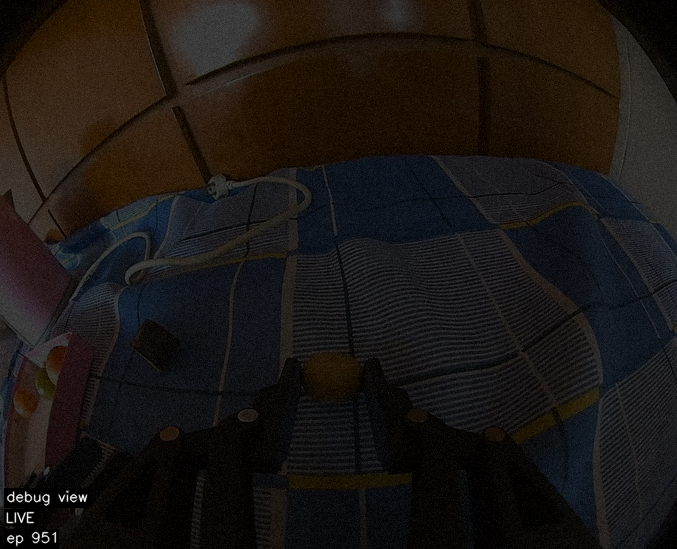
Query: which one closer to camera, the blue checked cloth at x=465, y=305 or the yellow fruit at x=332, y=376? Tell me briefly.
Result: The nearer one is the yellow fruit.
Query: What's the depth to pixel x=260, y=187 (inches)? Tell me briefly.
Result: Roughly 10.5 inches from the viewpoint.
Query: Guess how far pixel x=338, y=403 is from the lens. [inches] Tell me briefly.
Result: Estimated at 4.6 inches.
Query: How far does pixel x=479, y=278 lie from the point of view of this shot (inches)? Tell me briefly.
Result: Close to 6.1 inches.
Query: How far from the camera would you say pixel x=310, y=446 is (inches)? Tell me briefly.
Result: 4.1 inches or so.
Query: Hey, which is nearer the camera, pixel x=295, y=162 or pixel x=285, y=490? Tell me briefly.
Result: Pixel x=285, y=490 is closer to the camera.
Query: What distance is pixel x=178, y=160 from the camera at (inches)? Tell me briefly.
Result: Depth: 11.4 inches.
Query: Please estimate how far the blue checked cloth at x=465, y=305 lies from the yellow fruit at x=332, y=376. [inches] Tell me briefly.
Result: Approximately 3.6 inches.
